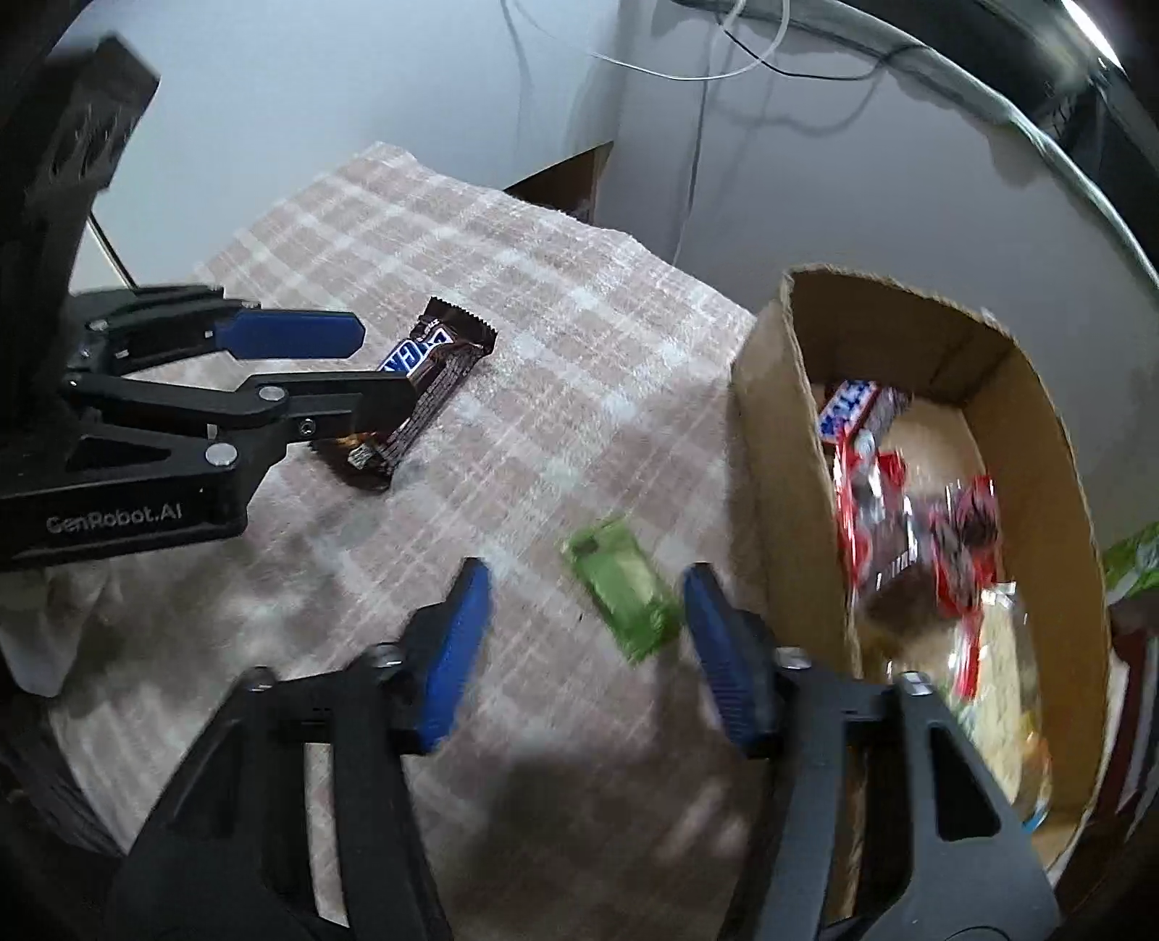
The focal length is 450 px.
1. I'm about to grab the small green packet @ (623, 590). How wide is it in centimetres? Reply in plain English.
Around 2.4 cm, I'd say.
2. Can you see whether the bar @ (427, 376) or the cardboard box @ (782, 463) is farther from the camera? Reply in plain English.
It would be the bar.
